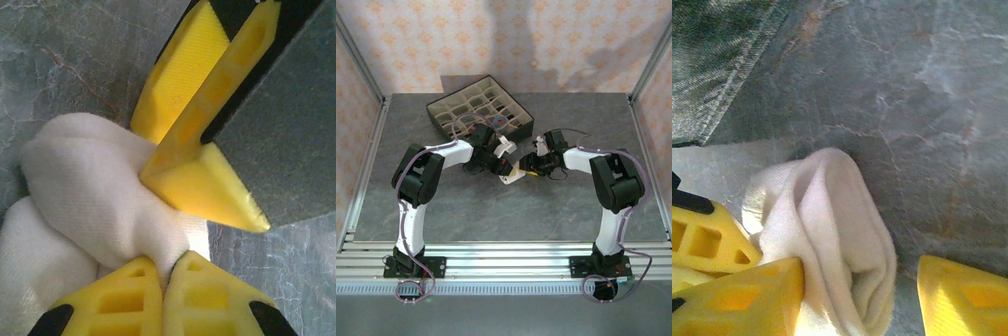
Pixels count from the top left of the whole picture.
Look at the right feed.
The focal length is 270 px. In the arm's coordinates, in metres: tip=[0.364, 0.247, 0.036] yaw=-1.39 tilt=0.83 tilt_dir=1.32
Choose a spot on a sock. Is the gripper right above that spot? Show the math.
Sock: at (834, 224)
Going straight down, the gripper lands at: (859, 268)
Gap right in the picture ≈ -0.005 m
Gap up in the picture ≈ 0.016 m
Picture right, in the arm's axes = (cos(yaw), sin(yaw)) = (cos(-1.39), sin(-1.39)) = (0.180, -0.984)
Picture up, in the arm's axes = (-sin(yaw), cos(yaw)) = (0.984, 0.180)
Move = gap right · picture right + gap up · picture up = -0.005 · (0.180, -0.984) + 0.016 · (0.984, 0.180) = (0.015, 0.008) m
Goal = tip + move = (0.364, 0.247) + (0.015, 0.008) = (0.379, 0.255) m
Length of the move = √(0.015² + 0.008²) = 0.017 m
Lined up (within 0.02 m)? 0.017 < 0.02, so yes
